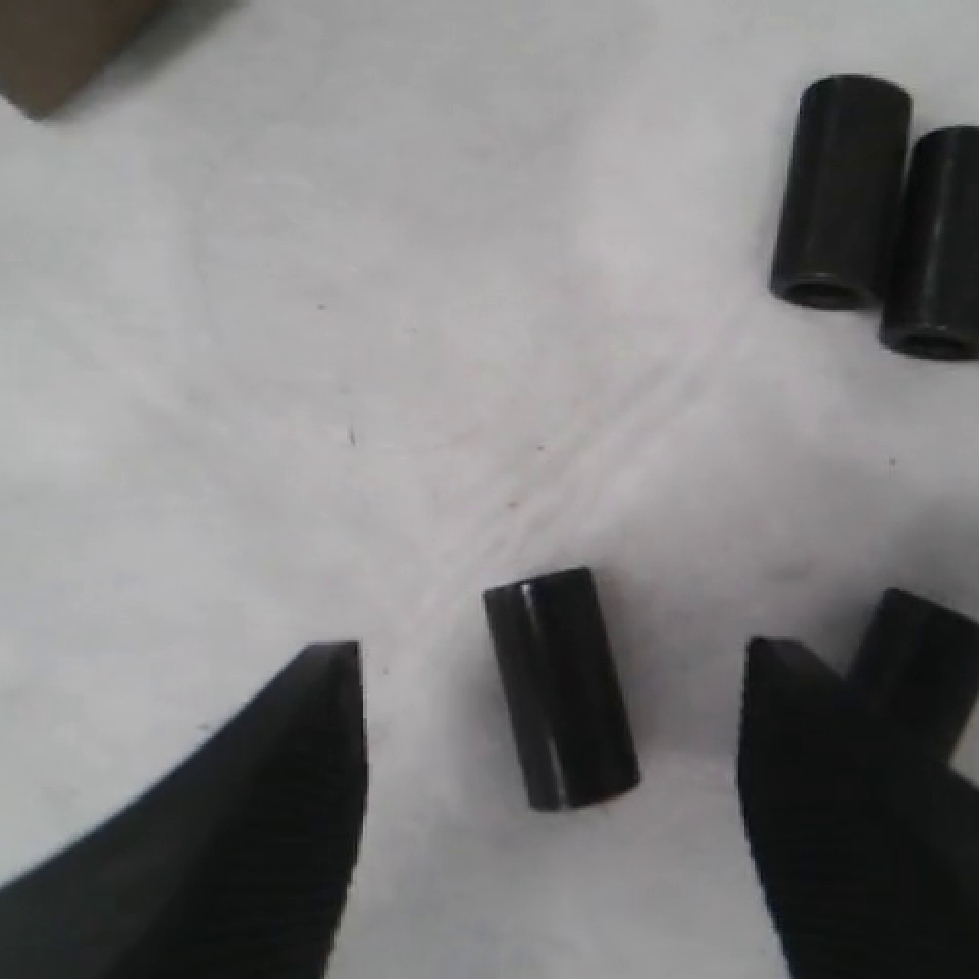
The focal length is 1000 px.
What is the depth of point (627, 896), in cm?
15.9
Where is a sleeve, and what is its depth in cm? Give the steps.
Location: (561, 704)
Edge pixels: (537, 579), (588, 803)
Apparent size = √((588 - 537)² + (803 - 579)²) = 230 px
True size ≈ 3.3 cm
Distance from the camera = focal length · true size / apparent size = 1000 · 3.3 / 230 = 14.3 cm
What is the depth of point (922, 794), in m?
0.082
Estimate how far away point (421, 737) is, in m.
0.164
